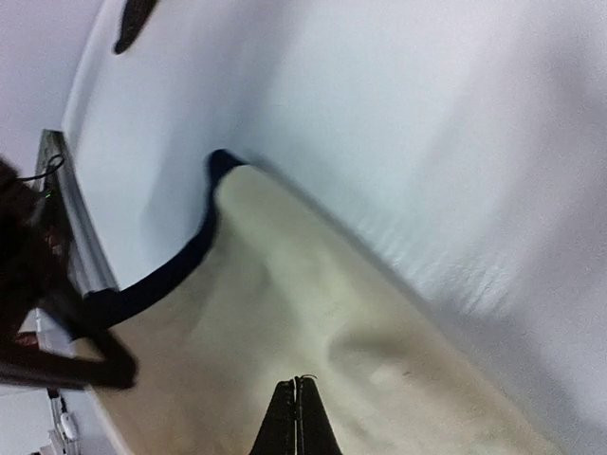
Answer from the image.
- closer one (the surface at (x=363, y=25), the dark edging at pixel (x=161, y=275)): the surface at (x=363, y=25)
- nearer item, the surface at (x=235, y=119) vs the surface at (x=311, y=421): the surface at (x=311, y=421)
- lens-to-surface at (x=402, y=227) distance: 10.5 centimetres
